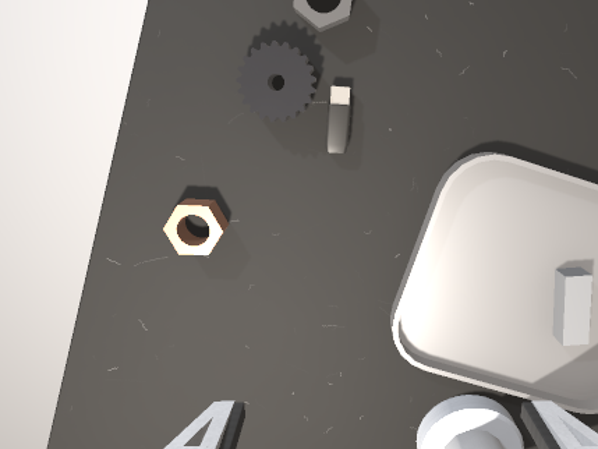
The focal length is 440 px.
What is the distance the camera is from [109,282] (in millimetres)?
378

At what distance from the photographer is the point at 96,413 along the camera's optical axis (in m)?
0.415

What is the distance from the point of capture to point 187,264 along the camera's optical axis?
36.9 cm

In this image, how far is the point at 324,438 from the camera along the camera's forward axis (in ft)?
1.339

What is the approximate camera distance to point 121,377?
40.3 centimetres

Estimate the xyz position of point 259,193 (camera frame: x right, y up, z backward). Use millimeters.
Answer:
(-29, 25, -348)

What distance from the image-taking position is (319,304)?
14.61 inches

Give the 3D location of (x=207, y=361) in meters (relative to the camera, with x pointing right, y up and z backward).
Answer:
(-0.076, -0.116, -0.394)

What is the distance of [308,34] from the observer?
31.1 centimetres

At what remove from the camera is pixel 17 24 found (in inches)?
42.62

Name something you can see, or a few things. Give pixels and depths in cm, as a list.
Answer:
- block (572,306): 33.5 cm
- plug (338,120): 31.4 cm
- nut (183,233): 35.1 cm
- gear (261,81): 30.0 cm
- tray (506,282): 35.1 cm
